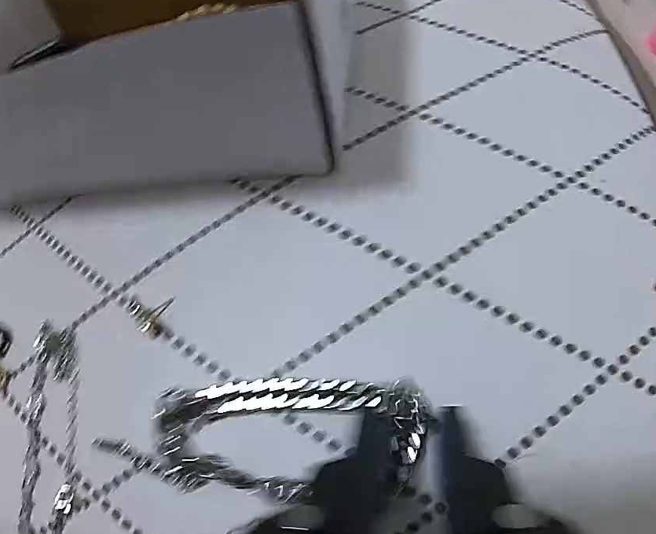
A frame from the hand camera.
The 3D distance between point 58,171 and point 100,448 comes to 10 centimetres.
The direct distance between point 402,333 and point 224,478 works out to 7 centimetres.
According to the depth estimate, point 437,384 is 13 centimetres from the camera.
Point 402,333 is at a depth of 14 centimetres.
